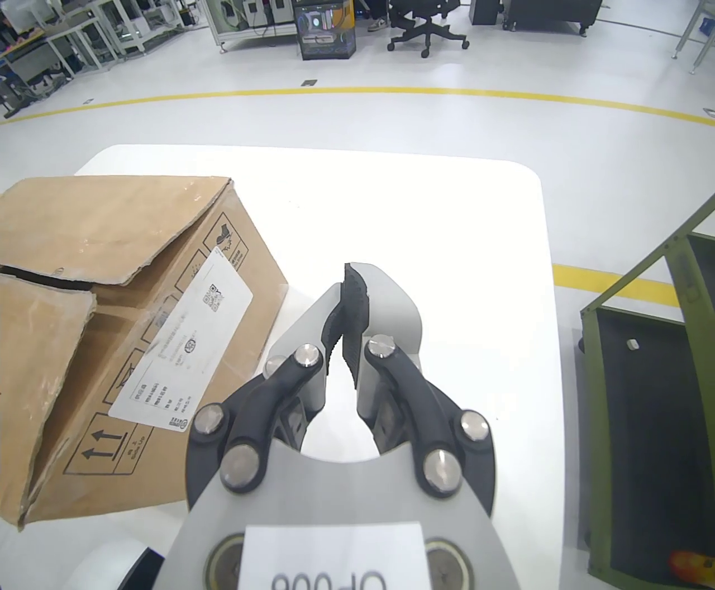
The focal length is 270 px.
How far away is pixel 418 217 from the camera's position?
38.7 centimetres

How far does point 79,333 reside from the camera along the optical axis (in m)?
0.136

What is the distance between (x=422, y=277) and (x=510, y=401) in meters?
0.160

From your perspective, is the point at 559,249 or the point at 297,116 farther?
the point at 297,116

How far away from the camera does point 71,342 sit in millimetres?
135

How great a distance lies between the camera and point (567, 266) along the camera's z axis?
100.5 cm

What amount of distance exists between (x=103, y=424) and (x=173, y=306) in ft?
0.256

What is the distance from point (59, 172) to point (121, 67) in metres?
2.365

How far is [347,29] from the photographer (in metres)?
2.160

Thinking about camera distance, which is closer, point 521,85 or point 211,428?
point 211,428

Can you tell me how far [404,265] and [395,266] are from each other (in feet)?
0.037

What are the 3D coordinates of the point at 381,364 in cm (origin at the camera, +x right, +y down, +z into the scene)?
(1.0, 2.5, 8.2)

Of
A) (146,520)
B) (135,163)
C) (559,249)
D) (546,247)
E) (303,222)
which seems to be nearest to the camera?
(146,520)

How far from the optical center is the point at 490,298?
306mm

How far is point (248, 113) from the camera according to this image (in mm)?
1929

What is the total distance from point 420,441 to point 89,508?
0.675 feet

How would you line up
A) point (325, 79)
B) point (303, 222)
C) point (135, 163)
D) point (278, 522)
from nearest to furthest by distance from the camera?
1. point (278, 522)
2. point (303, 222)
3. point (135, 163)
4. point (325, 79)

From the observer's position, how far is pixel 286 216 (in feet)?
1.384

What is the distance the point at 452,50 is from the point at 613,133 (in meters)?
1.515

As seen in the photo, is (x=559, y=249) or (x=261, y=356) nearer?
(x=261, y=356)

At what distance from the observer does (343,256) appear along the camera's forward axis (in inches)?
14.37

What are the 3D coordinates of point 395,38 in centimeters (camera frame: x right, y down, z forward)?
(40.1, -211.1, 223.0)

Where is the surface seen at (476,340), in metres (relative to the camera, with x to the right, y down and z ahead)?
(0.135, 0.063, 0.282)
